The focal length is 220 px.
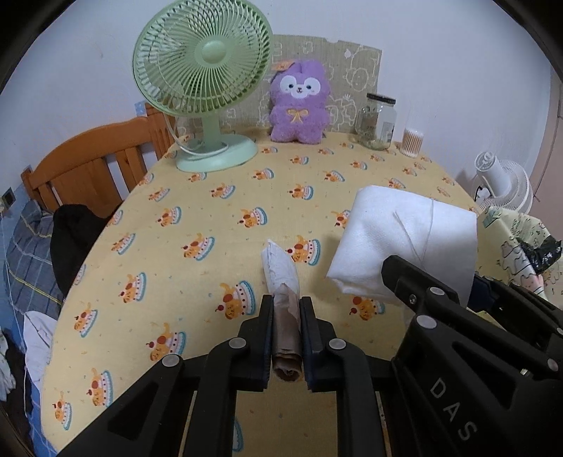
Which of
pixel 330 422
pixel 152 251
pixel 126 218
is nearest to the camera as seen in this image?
pixel 330 422

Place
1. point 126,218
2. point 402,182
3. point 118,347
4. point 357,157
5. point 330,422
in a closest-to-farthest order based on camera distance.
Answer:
1. point 330,422
2. point 118,347
3. point 126,218
4. point 402,182
5. point 357,157

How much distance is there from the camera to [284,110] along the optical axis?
40.9cm

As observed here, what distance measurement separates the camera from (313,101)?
1.298 ft

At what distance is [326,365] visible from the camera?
0.218 feet

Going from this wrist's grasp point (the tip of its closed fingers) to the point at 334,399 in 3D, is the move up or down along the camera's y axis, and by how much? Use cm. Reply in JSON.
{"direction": "down", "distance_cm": 7.7}

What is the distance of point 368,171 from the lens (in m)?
0.368

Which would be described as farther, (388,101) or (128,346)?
(388,101)

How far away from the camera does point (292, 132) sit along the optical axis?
1.434 ft

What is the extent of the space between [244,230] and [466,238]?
0.219 m

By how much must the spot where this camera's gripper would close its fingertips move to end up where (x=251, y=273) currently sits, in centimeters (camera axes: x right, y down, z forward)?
(-3.1, -0.8, 7.7)

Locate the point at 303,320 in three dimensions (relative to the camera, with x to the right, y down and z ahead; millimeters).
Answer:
(9, 34, 96)

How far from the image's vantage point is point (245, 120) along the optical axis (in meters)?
0.507

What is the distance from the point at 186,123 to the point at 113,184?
0.364 m

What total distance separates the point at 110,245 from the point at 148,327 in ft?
0.496

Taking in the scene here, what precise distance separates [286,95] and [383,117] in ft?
0.744

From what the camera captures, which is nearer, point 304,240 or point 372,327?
point 372,327

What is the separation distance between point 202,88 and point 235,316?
0.963 feet

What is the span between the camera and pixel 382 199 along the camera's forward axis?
12.5cm

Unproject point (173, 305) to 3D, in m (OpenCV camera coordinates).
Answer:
(-0.103, 0.055, 0.178)

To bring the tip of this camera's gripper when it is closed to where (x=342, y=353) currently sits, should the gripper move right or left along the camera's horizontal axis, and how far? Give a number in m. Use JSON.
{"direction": "right", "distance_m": 0.021}

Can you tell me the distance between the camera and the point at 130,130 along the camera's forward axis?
0.442 metres

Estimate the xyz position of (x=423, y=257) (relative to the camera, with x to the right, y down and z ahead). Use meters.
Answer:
(0.079, 0.006, 0.104)

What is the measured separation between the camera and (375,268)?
123mm

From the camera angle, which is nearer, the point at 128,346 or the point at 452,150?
the point at 128,346

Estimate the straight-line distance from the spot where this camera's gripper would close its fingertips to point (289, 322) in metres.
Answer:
0.034

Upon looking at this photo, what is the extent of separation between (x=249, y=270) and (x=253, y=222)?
72mm
